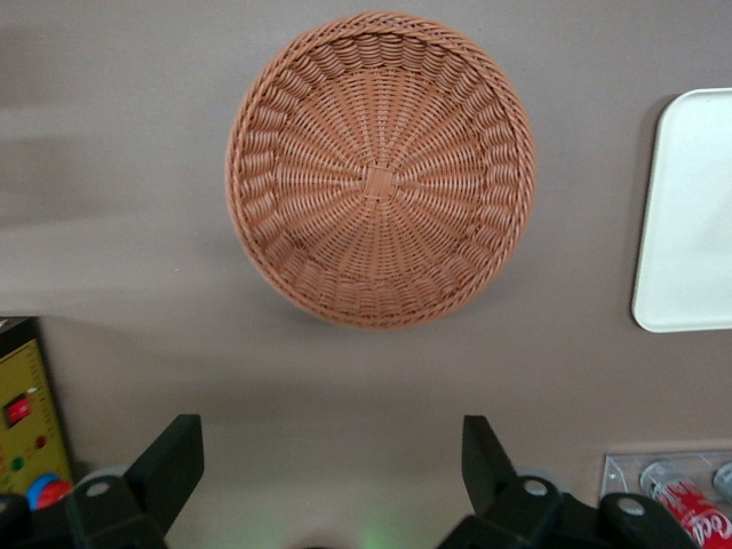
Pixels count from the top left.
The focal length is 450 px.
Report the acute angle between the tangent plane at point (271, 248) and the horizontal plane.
65°
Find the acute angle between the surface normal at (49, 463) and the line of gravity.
90°
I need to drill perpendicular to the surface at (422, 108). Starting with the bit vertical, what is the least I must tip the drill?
1°
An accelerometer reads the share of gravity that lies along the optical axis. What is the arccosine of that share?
17°
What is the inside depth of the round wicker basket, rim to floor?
4.7 centimeters
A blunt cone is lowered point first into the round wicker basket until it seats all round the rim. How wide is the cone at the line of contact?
27.3 centimeters
